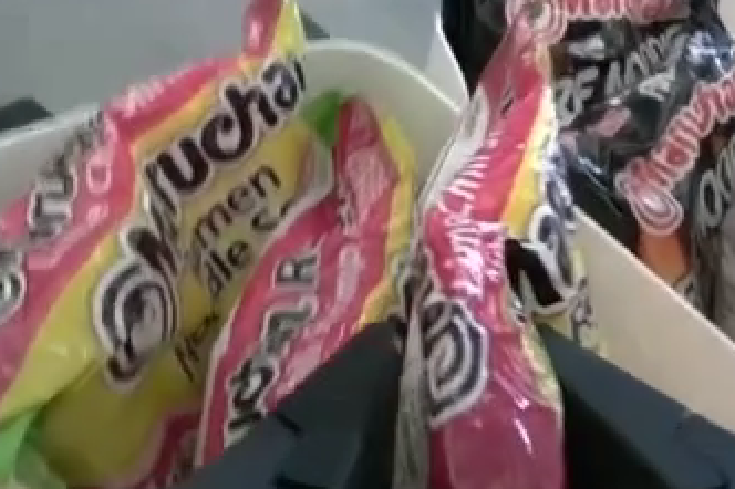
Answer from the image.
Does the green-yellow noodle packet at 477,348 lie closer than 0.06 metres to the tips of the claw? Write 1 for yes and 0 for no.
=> 1
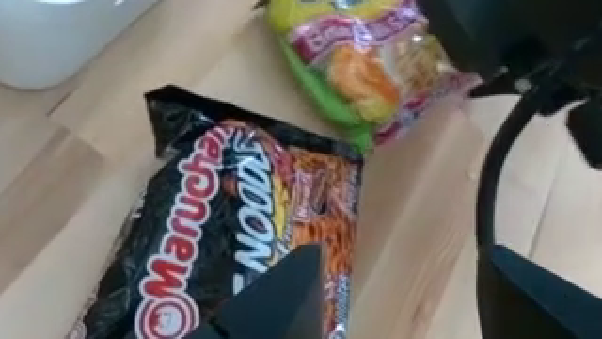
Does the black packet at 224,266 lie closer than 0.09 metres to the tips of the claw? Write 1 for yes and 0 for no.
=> 0
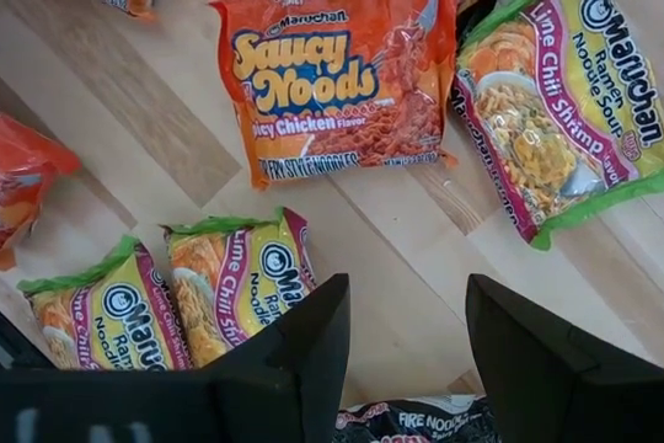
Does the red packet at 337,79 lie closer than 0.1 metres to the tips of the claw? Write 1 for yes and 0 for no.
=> 0
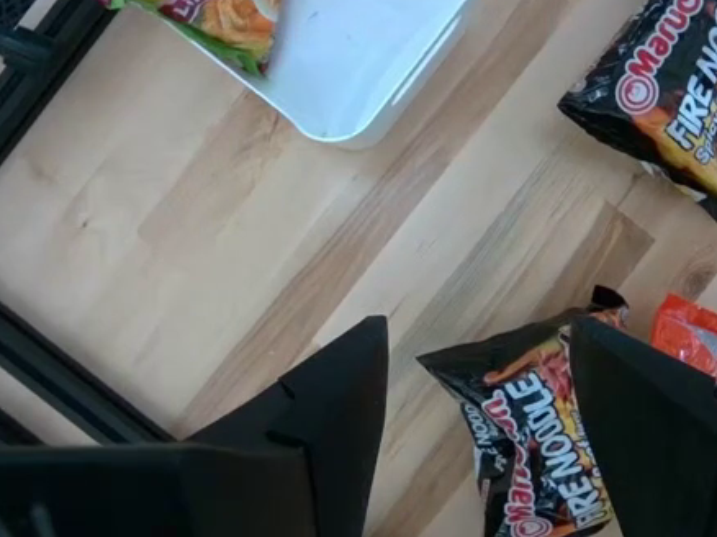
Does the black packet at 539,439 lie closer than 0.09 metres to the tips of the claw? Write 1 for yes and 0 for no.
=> 0
